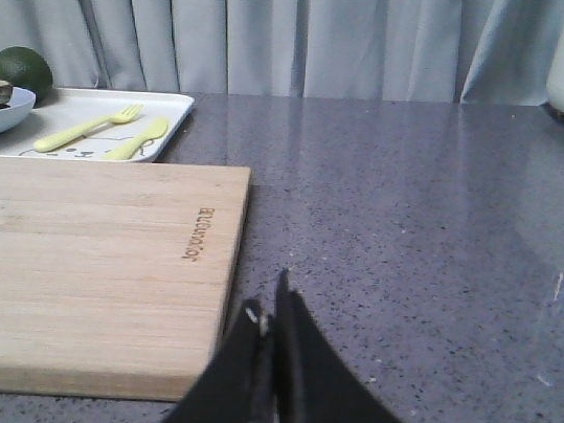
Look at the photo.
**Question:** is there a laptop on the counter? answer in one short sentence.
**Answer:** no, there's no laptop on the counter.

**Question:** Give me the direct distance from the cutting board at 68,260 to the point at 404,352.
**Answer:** 18.3 cm

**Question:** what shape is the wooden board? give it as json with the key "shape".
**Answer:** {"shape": "rectangle"}

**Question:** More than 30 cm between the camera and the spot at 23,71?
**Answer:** Yes

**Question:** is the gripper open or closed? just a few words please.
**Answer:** it looks closed

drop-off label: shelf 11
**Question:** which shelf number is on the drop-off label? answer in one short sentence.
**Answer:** the drop-off label says shelf 11.

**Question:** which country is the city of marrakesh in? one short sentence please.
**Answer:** marrakesh is in morocco.

